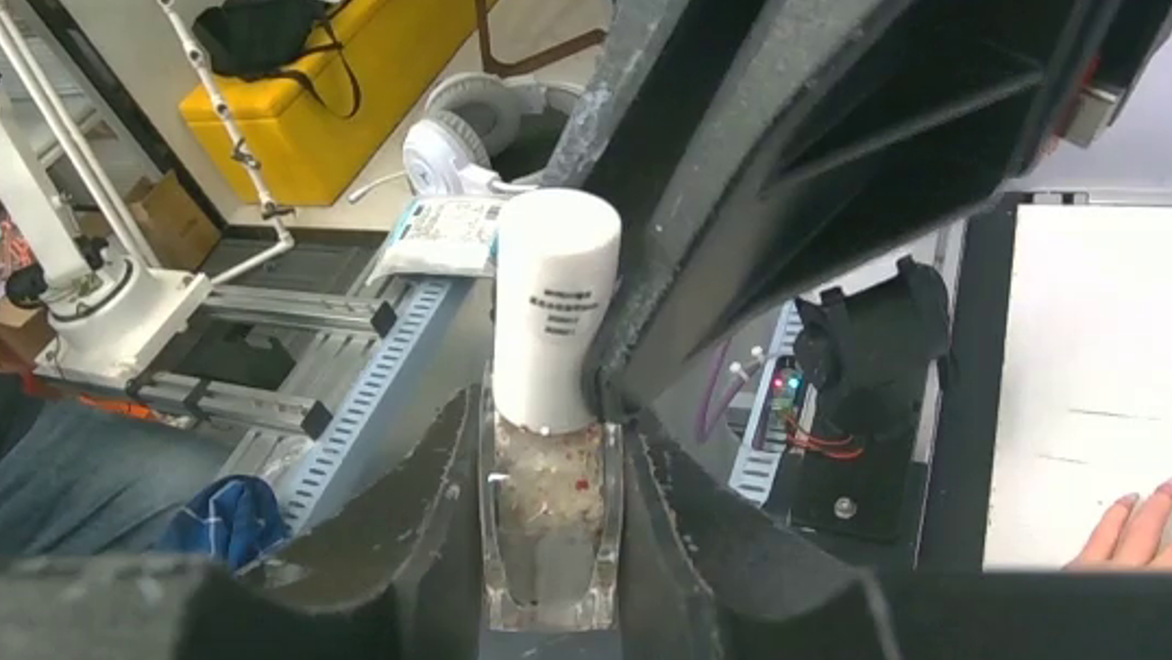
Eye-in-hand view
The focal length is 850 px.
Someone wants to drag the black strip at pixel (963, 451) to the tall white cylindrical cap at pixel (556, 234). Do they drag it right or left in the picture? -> left
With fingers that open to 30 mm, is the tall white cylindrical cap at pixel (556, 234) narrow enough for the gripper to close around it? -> yes
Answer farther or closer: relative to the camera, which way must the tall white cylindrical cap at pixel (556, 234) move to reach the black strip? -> farther
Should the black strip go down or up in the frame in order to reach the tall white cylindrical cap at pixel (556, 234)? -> up
